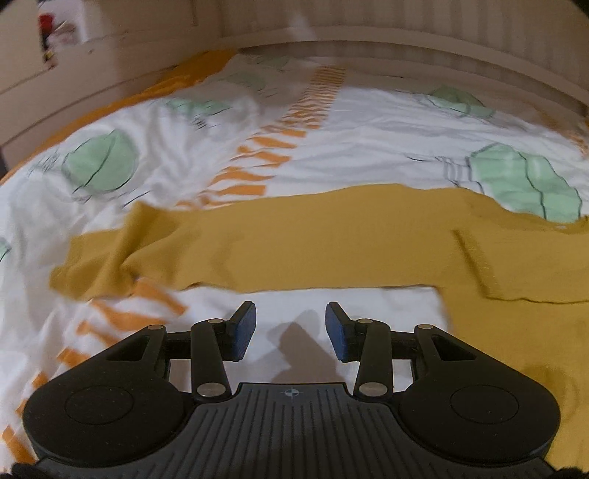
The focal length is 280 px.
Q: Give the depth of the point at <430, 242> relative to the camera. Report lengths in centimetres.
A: Roughly 22.1 centimetres.
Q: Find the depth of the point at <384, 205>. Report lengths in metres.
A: Roughly 0.263 metres.
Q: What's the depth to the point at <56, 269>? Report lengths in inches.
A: Roughly 7.6 inches.
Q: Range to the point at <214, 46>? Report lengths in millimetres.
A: Roughly 926 millimetres.
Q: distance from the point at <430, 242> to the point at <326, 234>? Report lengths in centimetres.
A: Roughly 9.5 centimetres.
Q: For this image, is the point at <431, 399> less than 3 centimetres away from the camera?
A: No.
